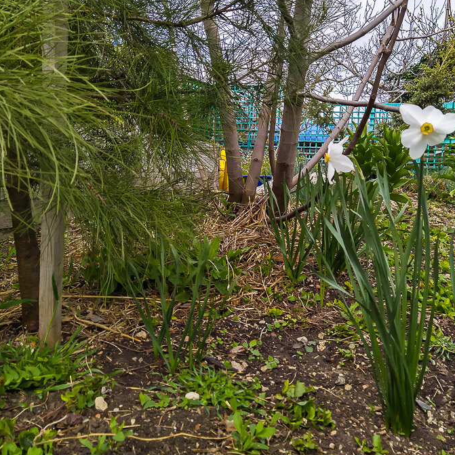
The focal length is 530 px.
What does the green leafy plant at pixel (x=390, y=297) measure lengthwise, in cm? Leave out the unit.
31.2
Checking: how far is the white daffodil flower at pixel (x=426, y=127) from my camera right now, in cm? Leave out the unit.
61.0
